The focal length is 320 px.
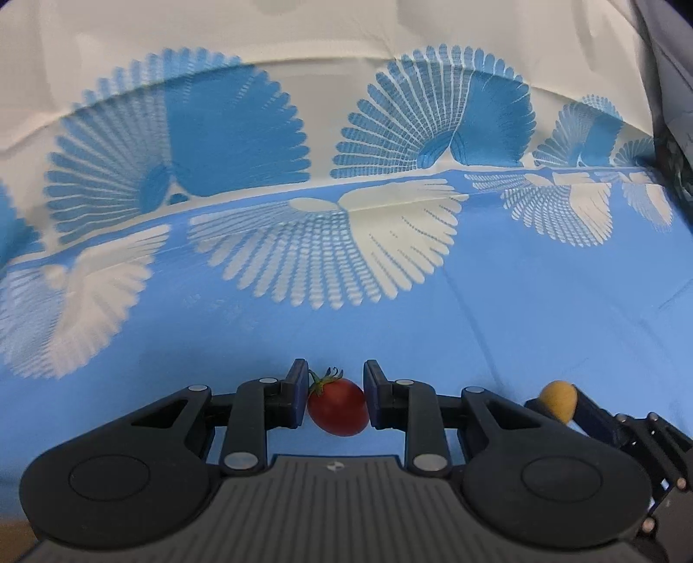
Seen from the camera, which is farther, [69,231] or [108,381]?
[69,231]

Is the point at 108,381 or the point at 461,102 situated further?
the point at 461,102

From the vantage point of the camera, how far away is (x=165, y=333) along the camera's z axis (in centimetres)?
22.2

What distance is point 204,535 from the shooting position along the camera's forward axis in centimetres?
3.7

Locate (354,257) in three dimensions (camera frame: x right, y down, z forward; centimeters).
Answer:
(1.4, -2.6, 26.8)

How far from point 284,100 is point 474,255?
0.218m

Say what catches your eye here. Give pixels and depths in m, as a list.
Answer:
- red tomato [338,407]: 0.139 m

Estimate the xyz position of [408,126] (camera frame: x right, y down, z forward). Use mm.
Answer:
(71, -165, 292)

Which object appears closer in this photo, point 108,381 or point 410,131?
point 108,381

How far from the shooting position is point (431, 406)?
0.086m

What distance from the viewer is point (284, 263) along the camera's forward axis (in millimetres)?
260

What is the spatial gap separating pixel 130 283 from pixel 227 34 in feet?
0.738

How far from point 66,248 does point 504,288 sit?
43.0 centimetres

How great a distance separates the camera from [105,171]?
0.219 metres

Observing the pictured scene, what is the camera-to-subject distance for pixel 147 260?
0.252 m

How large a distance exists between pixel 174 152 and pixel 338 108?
0.499 feet

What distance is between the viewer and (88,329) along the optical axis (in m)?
0.216

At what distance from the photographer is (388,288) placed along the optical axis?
253mm
